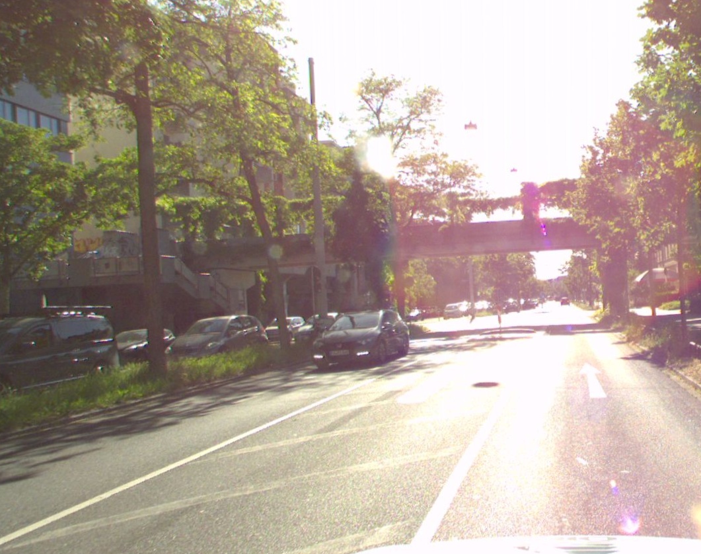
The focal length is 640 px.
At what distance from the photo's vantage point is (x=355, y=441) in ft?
24.0

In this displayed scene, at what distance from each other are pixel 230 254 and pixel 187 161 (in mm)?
22638

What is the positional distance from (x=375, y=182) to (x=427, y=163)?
300 cm

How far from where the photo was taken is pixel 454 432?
7.38 meters

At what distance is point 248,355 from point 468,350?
6592 millimetres

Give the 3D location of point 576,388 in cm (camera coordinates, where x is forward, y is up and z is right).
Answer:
(1001, -182, 370)

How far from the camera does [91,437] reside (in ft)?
33.2

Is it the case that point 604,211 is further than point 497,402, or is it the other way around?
point 604,211

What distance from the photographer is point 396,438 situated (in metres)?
7.28

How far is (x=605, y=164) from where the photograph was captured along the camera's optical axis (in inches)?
825

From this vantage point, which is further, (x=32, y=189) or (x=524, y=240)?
(x=524, y=240)

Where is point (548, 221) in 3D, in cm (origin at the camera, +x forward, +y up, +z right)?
(3668, 330, 1169)

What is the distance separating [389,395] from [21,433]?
17.1 ft

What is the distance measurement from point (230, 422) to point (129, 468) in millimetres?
2478

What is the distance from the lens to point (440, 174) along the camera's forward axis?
3320 cm

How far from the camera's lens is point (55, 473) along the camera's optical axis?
7766 mm

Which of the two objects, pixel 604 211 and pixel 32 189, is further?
pixel 32 189

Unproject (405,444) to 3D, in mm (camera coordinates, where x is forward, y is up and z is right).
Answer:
(7083, -1792, 650)

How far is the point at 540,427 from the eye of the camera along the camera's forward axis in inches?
280

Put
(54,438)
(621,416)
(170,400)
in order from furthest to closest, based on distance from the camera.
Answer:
(170,400) → (54,438) → (621,416)

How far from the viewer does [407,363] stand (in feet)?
54.5

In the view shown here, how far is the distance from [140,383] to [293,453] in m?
8.84

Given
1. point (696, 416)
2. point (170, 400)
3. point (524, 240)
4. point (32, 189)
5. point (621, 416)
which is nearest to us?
point (696, 416)
